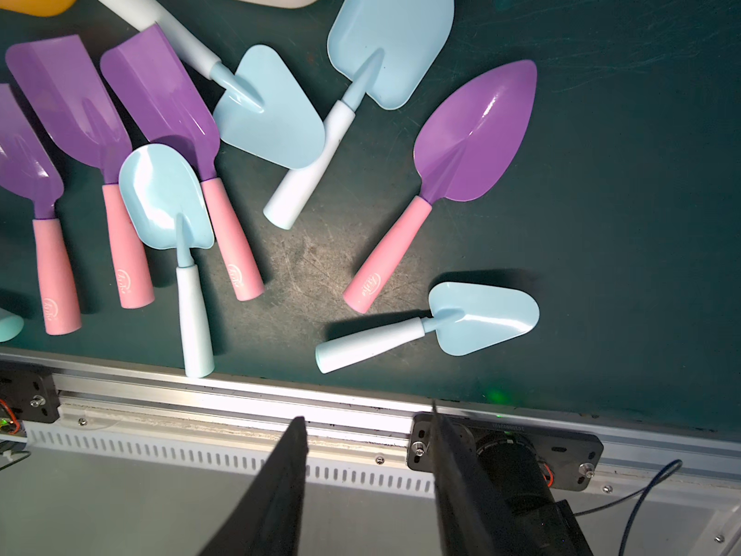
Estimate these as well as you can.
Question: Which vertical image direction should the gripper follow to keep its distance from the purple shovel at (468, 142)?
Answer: down

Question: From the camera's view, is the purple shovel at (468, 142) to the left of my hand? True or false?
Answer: false

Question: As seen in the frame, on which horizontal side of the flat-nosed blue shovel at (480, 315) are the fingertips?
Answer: left

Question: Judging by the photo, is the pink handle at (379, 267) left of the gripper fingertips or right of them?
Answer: right

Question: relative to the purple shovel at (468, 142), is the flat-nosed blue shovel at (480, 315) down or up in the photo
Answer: down

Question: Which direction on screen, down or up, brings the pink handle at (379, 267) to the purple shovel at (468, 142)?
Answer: up

